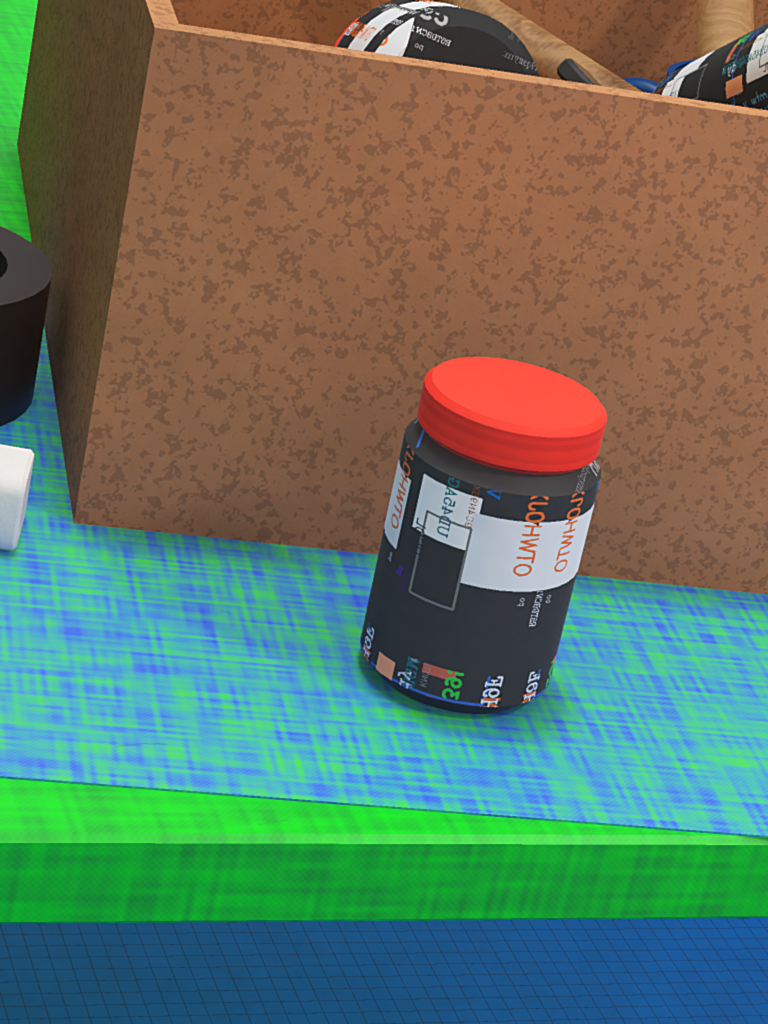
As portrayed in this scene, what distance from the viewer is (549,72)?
44.50 inches

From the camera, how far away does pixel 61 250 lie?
3.351 feet

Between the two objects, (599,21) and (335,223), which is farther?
(599,21)

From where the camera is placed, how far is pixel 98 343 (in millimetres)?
884

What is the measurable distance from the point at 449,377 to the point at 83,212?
208 mm

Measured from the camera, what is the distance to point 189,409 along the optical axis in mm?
888

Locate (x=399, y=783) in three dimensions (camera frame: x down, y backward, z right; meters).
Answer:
(0.079, -0.784, 0.004)

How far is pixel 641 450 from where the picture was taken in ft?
3.03

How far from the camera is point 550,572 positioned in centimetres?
81.2

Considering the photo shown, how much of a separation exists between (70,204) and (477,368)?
0.24m

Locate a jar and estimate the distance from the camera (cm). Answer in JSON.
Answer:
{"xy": [484, 535], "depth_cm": 80.0}

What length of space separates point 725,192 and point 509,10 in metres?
0.29

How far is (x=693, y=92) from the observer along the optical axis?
1016 millimetres

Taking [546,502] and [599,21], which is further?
[599,21]

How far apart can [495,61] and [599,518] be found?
18.2 centimetres

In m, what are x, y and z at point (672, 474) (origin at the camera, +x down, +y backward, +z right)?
(-0.013, -0.929, 0.099)

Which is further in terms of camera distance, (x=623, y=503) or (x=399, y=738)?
(x=623, y=503)

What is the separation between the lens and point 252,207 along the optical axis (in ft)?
2.83
